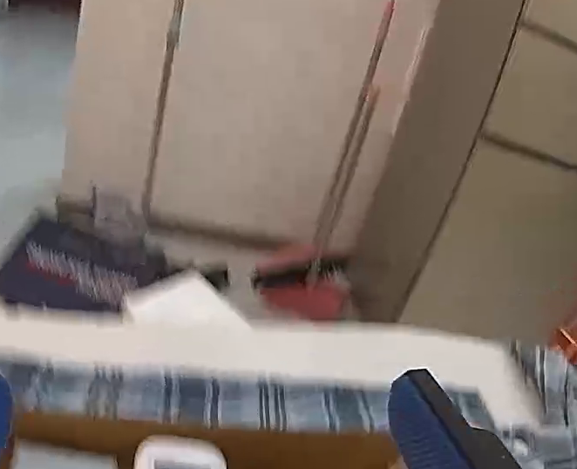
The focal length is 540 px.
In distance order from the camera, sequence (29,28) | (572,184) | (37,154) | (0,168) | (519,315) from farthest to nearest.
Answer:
(29,28)
(37,154)
(0,168)
(519,315)
(572,184)

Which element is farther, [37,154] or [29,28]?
[29,28]

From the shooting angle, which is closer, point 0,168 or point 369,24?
point 369,24

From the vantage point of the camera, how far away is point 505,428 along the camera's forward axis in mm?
339

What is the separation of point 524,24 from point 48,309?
127.6 cm

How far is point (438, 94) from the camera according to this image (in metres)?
1.303

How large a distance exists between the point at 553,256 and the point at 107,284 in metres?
1.176

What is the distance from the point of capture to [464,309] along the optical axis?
4.314 ft

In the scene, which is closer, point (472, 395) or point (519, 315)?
point (472, 395)

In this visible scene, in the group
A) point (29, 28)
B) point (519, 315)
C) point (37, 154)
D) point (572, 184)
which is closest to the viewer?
point (572, 184)

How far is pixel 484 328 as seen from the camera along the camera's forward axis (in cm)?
135.9

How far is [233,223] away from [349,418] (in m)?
1.379

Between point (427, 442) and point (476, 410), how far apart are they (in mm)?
289

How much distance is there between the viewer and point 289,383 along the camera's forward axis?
333mm

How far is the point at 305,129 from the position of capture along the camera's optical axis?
153.2 cm

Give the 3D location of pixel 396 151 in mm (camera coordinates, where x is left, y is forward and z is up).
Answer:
(-319, 1539, 240)

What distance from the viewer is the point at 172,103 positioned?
1443 millimetres

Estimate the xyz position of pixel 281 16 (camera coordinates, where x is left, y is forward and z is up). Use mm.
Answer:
(4, 1350, 578)

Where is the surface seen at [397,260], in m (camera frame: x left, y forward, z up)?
(-0.289, 1.400, -0.068)

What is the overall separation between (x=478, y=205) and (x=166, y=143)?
88.0 cm

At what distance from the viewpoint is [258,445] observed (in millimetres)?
247

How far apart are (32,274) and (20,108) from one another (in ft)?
4.079

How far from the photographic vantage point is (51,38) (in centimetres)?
313.5
